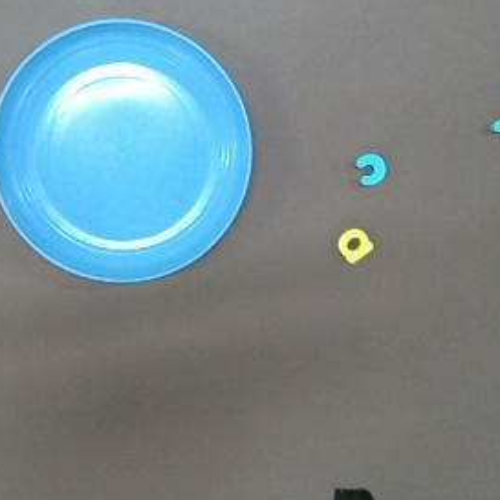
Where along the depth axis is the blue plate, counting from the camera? Somewhere near 551 mm.
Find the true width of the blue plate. I'd estimate 196 mm.
